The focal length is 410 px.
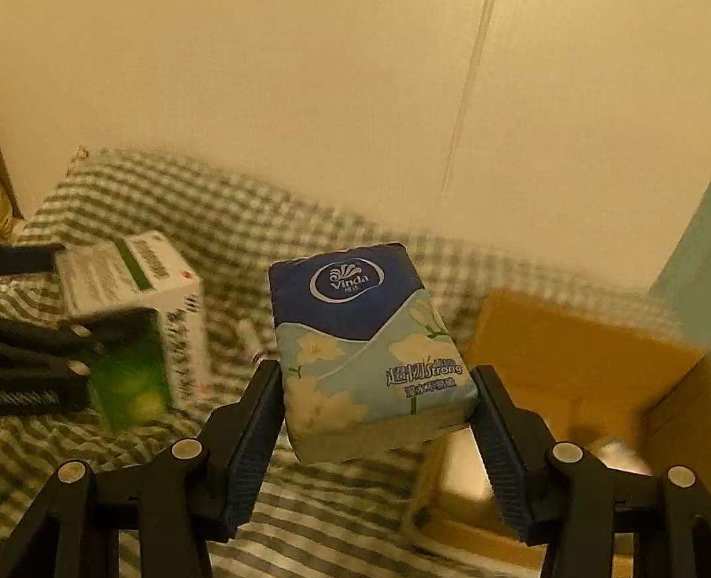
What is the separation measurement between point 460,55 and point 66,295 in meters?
0.373

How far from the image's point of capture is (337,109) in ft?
1.323

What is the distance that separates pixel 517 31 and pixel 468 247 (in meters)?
0.235

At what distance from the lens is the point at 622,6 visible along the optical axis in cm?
25.6

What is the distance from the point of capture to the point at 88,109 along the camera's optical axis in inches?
18.17

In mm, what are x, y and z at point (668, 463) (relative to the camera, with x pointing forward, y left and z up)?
(242, -252, -149)

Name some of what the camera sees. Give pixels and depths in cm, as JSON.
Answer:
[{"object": "open cardboard box", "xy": [585, 358], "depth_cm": 29.5}, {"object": "blue Vinda tissue pack", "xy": [365, 345], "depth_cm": 11.2}]

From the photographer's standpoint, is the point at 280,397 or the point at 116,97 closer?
the point at 280,397

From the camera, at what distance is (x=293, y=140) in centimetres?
43.6

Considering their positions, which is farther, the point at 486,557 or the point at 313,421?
the point at 486,557

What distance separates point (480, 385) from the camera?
10.2 cm

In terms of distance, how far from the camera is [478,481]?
8.69 inches

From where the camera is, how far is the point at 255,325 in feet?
1.312

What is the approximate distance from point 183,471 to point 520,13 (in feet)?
1.346

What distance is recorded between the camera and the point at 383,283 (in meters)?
0.126

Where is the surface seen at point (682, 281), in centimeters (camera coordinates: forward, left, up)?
(45.4, -46.7, 0.3)

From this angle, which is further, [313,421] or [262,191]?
[262,191]

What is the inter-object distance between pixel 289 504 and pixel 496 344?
7.93 inches
